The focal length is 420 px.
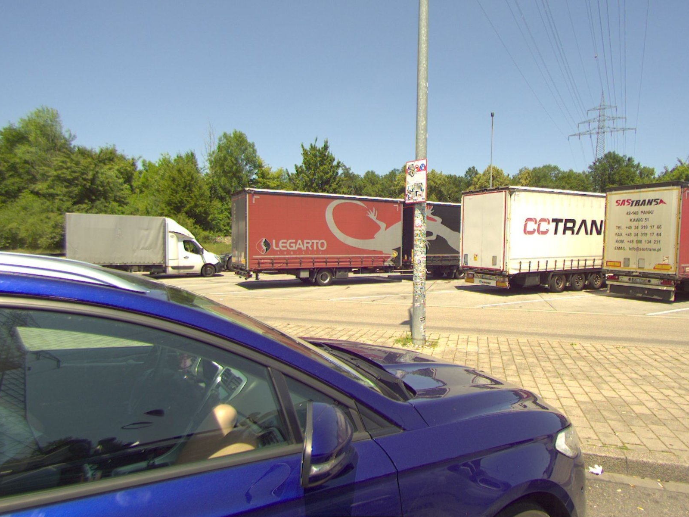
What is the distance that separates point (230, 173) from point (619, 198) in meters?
34.3

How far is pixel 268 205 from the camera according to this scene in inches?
704

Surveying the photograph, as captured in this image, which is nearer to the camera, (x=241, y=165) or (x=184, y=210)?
(x=184, y=210)

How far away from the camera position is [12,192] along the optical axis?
41293 mm

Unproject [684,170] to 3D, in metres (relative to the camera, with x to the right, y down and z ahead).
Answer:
(29.78, -7.42, 35.81)

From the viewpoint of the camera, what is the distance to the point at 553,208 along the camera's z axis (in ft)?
55.0

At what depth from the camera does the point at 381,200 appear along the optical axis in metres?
20.4

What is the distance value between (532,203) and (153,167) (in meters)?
38.5

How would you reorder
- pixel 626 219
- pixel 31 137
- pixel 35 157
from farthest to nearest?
pixel 35 157 > pixel 31 137 > pixel 626 219

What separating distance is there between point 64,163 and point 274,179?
17790 mm

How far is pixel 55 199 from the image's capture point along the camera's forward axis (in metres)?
36.2

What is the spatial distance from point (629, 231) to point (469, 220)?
5.73 meters

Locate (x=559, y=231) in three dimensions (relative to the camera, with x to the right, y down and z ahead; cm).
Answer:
(877, -105, 1694)

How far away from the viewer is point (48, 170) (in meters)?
37.2

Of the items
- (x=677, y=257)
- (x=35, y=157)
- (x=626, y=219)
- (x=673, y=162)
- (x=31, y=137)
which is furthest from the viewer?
(x=35, y=157)

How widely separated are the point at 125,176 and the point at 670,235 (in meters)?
48.2

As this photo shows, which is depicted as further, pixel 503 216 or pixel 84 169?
pixel 84 169

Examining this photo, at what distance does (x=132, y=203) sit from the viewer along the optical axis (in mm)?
37867

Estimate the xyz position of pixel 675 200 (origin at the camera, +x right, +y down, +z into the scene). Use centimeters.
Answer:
(1102, -184, 1364)

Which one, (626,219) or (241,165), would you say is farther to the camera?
(241,165)

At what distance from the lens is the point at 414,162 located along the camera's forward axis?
21.3 ft

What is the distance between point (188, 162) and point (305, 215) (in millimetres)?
30497

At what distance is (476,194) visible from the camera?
1680 cm
